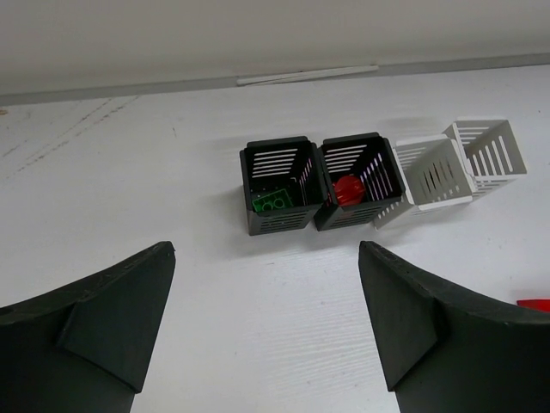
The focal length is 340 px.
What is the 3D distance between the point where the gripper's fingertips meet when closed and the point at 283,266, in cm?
29.2

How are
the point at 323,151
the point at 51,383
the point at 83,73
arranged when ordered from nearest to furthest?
the point at 51,383 → the point at 323,151 → the point at 83,73

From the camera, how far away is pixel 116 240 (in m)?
0.422

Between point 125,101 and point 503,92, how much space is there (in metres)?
0.613

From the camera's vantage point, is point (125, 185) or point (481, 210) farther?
point (481, 210)

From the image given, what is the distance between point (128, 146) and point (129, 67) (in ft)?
0.400

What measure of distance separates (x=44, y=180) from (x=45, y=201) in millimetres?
31

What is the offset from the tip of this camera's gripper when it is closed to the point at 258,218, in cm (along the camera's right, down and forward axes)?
(-1.5, -0.8, 21.8)

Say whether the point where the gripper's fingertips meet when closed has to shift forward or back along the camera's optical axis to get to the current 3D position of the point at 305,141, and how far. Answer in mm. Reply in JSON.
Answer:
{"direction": "forward", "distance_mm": 224}

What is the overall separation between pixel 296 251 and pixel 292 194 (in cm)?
8.0

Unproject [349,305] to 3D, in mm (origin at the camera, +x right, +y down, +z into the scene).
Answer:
(92, 121, 430)

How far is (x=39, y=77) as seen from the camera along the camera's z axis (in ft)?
1.533

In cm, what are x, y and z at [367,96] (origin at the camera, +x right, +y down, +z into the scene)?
(14.3, -18.2, 53.4)

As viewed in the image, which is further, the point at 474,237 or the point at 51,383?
the point at 474,237

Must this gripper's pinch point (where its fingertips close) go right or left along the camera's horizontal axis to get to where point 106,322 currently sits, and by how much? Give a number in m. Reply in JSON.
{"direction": "left", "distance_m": 0.041}

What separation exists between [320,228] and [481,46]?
448mm

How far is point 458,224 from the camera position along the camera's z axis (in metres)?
0.483

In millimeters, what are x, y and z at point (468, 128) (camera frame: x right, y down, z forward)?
(246, -106, 430)

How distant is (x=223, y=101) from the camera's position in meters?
0.502

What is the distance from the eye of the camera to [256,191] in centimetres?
46.4

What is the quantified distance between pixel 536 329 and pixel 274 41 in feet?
1.685

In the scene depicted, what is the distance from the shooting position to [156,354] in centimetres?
38.8

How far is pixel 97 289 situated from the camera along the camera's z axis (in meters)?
0.091

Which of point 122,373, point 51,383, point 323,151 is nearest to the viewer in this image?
point 51,383

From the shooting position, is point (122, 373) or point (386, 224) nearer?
point (122, 373)

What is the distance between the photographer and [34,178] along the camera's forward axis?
435mm

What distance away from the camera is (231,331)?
0.405 metres
